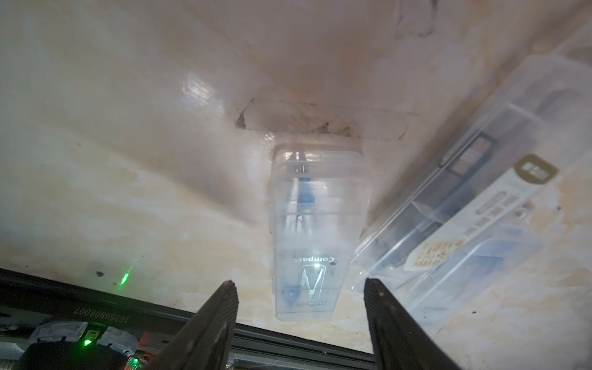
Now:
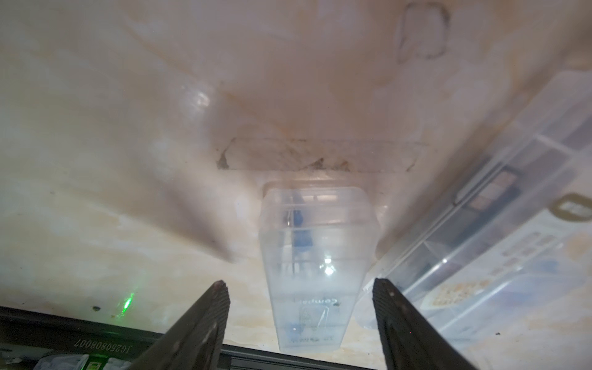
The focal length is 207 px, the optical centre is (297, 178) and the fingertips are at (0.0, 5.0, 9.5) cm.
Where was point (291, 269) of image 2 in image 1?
[294, 225]
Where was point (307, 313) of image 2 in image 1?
[306, 272]
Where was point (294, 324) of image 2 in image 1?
[292, 286]
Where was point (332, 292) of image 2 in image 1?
[330, 249]
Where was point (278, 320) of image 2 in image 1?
[278, 280]
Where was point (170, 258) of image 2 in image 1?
[181, 220]
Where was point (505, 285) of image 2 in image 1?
[476, 249]
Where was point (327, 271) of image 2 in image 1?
[327, 228]
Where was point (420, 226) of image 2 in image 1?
[408, 190]
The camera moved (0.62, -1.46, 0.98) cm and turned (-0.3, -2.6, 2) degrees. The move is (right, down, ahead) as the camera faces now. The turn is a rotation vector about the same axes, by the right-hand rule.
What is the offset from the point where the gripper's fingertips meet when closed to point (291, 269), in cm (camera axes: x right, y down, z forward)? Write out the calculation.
Match in image 1: (294, 225)
Lens distortion: small
Without the rotation = (294, 225) rotated by (0.3, 2.6, -2) degrees = (305, 224)
Parallax in y = 224 − 269 = -45 px
Pixels from centre = 224 − 178 = 46 px
Depth = (focal length × move down − pixels from centre × move ahead) / parallax = (207 × (-1.46) − 46 × 0.98) / (-45) = (-302.22 − 45.08) / (-45) = -347.3 / (-45) = 7.7 cm
Right of the camera ≈ -0.2 cm
Down from the camera ≈ 3.2 cm
From the fingertips = (right, down, depth) − fingertips = (-0.2, 3.2, 7.7) − (0.0, 5.0, 9.5) = (-0.2, -1.8, -1.8) cm
Between the fingers? no
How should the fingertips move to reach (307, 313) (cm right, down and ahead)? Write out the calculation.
Match in image 1: (306, 272)
Lens distortion: small
Without the rotation = (306, 272) rotated by (0.3, 2.6, -2) degrees = (319, 270)
Parallax in y = 270 − 313 = -43 px
Pixels from centre = 270 − 178 = 92 px
Depth = (focal length × move down − pixels from centre × move ahead) / parallax = (207 × (-1.46) − 92 × 0.98) / (-43) = (-302.22 − 90.16) / (-43) = -392.38 / (-43) = 9.1 cm
Right of the camera ≈ 0.5 cm
Down from the camera ≈ 5.6 cm
From the fingertips = (right, down, depth) − fingertips = (0.5, 5.6, 9.1) − (0.0, 5.0, 9.5) = (0.5, 0.6, -0.4) cm
Between the fingers? yes
